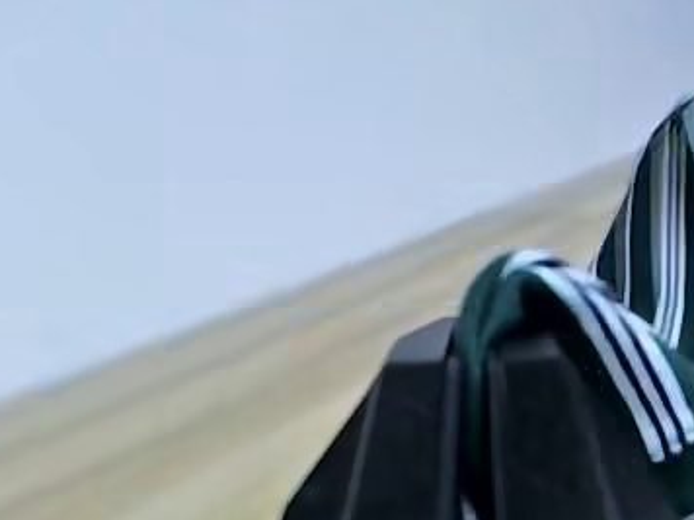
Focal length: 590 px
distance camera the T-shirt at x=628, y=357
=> Approximately 3.0 inches.
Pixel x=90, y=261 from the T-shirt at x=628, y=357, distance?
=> The distance is about 26.4 inches.
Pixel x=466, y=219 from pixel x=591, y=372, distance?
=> Straight line: 36.3 inches.
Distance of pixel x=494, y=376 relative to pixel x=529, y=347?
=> They're about 0.3 inches apart.
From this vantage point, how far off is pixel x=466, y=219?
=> About 38.6 inches from the camera.
